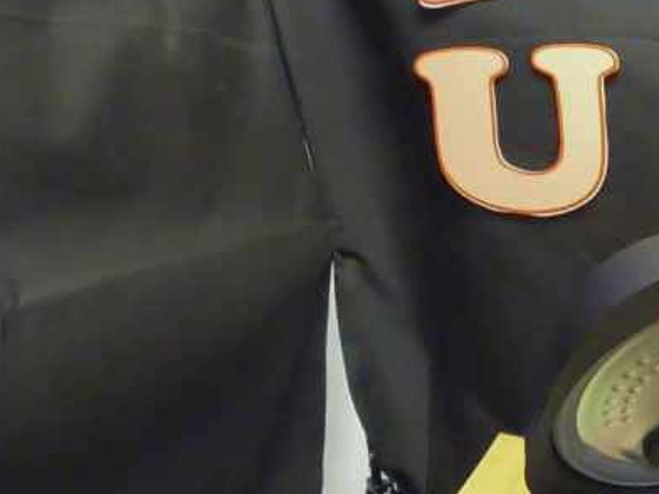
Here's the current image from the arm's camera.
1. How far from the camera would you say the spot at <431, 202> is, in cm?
The spot at <431, 202> sits about 98.8 centimetres away.
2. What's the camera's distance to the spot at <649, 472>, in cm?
Its depth is about 32.2 centimetres.
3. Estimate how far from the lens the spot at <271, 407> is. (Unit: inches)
It's roughly 37.3 inches from the lens.
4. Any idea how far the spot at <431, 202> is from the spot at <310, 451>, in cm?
66.9 centimetres
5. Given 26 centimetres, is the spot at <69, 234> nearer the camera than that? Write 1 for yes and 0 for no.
0
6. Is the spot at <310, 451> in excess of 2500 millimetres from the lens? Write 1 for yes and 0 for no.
0
